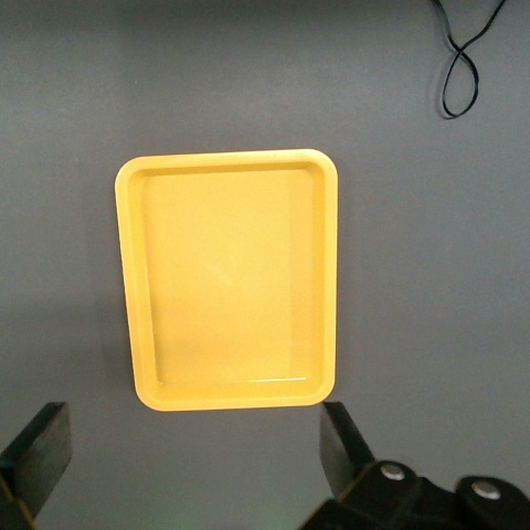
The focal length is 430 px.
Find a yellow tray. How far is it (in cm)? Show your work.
Pixel: (228, 234)
Edge pixels: (225, 154), (236, 407)
Apparent size = sqrt((236 - 225)**2 + (407 - 154)**2) = 253 px
Real size ~ 33.4 cm
Distance = focal length * real size / apparent size = 430 * 33.4 / 253 = 56.8 cm
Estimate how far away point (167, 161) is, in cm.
50.7
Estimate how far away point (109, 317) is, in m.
0.58
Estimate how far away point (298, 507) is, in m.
0.64
